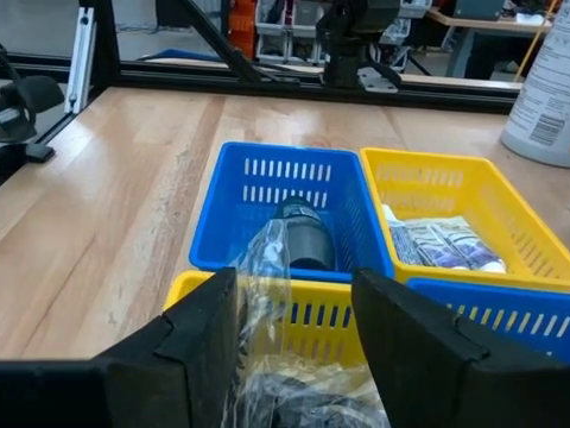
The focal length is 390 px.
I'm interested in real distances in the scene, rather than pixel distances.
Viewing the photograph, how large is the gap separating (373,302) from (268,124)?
0.44m

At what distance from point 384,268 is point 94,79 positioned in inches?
20.48

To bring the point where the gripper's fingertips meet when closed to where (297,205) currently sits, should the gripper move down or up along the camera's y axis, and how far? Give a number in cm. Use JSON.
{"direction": "up", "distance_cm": 2.6}

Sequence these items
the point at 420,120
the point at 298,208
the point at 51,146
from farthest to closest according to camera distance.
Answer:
the point at 420,120 → the point at 51,146 → the point at 298,208

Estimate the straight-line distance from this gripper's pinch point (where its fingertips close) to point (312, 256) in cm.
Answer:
12.6

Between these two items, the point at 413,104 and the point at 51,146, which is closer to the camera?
the point at 51,146

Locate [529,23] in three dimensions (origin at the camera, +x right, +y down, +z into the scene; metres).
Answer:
(1.169, -0.917, 1.934)

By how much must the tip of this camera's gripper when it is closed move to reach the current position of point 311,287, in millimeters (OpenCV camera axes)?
(11, 18, 88)

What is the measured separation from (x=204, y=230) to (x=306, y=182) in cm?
13.6

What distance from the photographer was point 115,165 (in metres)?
0.39

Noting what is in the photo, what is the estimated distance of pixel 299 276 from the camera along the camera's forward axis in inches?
8.00

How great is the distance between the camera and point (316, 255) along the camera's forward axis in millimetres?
236

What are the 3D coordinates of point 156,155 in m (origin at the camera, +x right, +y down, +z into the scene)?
(-0.141, -0.064, 0.412)

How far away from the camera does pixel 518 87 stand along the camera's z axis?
0.68 m

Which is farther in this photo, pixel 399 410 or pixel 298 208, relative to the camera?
pixel 298 208

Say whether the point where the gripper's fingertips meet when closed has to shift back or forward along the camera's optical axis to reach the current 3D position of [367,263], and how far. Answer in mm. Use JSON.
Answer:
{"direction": "forward", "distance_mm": 137}

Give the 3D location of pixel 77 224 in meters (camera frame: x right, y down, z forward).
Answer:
(-0.171, 0.008, 0.304)

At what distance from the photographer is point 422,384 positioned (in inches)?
2.83

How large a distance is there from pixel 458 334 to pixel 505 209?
0.27 m

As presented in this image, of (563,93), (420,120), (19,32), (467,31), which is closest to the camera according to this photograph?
(563,93)

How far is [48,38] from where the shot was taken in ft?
10.08

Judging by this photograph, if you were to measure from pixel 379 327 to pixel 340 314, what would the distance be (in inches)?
4.68

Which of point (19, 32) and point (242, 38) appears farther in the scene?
point (19, 32)

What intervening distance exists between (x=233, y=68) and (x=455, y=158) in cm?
35.8

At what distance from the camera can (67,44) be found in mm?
2980

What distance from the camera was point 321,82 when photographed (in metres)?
0.60

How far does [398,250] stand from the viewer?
0.958ft
